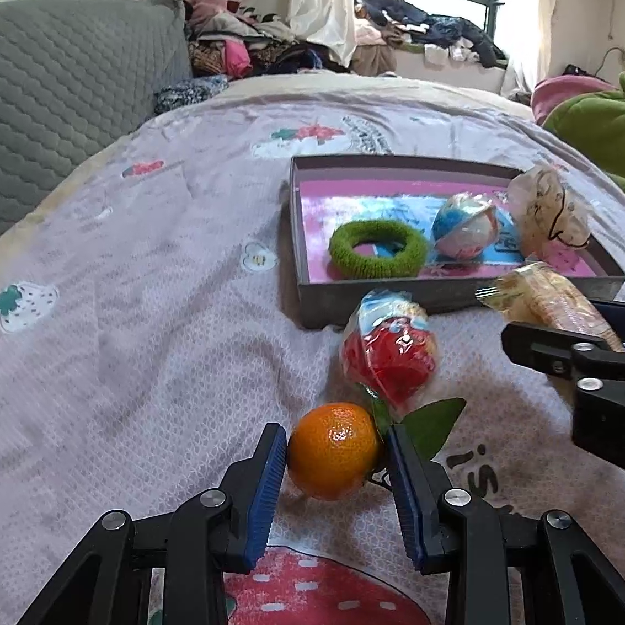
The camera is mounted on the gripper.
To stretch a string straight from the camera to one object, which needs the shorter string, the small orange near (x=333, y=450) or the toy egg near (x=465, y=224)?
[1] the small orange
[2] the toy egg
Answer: [1]
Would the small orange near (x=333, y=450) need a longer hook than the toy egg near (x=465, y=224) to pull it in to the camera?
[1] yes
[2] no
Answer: [2]
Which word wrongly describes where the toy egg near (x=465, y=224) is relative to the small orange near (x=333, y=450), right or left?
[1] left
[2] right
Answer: [1]
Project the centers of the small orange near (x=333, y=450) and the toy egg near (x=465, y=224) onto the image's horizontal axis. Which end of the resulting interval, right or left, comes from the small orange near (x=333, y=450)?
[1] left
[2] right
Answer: [1]
